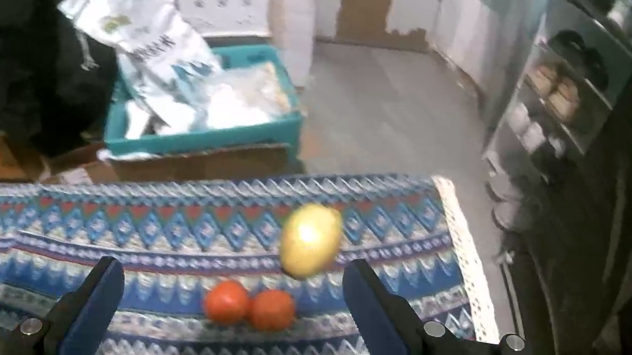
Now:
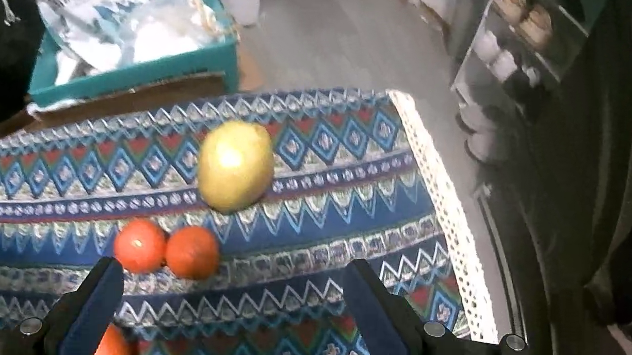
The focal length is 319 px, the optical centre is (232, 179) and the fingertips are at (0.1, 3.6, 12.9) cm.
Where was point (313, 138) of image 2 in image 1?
[371, 218]
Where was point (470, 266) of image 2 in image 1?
[488, 328]
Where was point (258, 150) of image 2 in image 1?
[334, 231]
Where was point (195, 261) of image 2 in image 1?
[274, 318]
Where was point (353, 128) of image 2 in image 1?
[403, 210]
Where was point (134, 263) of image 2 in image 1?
[222, 316]
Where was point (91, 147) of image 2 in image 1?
[178, 208]
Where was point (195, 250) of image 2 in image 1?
[274, 308]
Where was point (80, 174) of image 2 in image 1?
[167, 232]
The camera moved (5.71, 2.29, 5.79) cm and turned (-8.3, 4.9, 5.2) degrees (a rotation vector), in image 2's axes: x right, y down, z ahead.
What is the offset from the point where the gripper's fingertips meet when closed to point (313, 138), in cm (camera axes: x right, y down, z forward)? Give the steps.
In image 1: (371, 218)
Lens distortion: too large to triangulate
Depth by eye ≈ 32.9 cm
Right of the camera ≈ 8.6 cm
Down from the camera ≈ -4.4 cm
From the fingertips = (right, down, depth) − fingertips = (8.6, -4.4, 32.9) − (0.1, 3.6, 12.9) = (8.5, -8.0, 20.0) cm
Between the fingers? no
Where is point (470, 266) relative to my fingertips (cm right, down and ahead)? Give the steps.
In image 1: (488, 328)
Lens distortion: too large to triangulate
Depth by eye ≈ 22.7 cm
Right of the camera ≈ 22.1 cm
Down from the camera ≈ 8.1 cm
From the fingertips = (right, down, depth) − fingertips = (22.1, 8.1, 22.7) − (0.1, 3.6, 12.9) = (22.0, 4.5, 9.8) cm
Between the fingers? no
